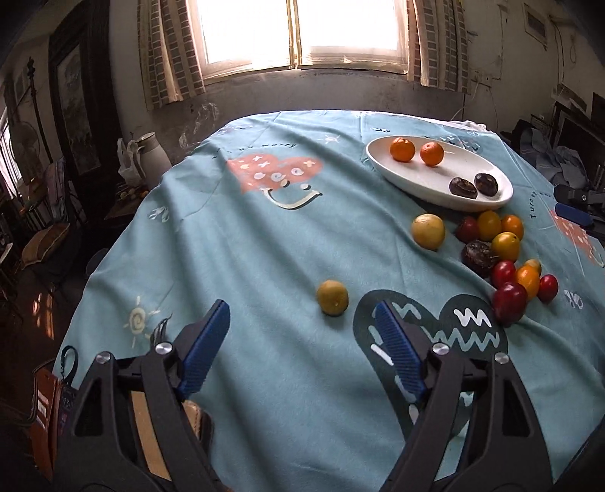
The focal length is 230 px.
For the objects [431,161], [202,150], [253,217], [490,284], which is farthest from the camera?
[202,150]

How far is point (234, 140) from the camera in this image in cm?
48.8

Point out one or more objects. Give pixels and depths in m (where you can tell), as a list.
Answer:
- pale jug [150,154]: 0.755 m
- big yellow fruit [428,230]: 0.212 m
- white oval plate [382,165]

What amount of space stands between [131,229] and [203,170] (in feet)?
0.518

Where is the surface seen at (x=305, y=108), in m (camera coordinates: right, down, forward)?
(0.015, -0.663, 1.046)

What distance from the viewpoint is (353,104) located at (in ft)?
3.329

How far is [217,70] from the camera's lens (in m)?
0.922

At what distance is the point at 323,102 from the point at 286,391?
119.2 centimetres

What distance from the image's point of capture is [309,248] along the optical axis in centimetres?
23.5

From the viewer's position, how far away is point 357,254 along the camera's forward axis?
229 millimetres

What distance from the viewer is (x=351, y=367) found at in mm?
148

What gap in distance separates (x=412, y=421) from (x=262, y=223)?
239mm

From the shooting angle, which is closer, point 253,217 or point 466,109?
point 253,217

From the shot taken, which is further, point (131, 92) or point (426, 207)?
point (131, 92)

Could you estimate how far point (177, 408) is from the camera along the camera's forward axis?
44 mm

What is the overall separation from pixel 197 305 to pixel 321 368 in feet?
0.362

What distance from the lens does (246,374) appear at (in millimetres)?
140

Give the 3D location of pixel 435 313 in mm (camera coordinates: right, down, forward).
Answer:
(115, 64, 172)
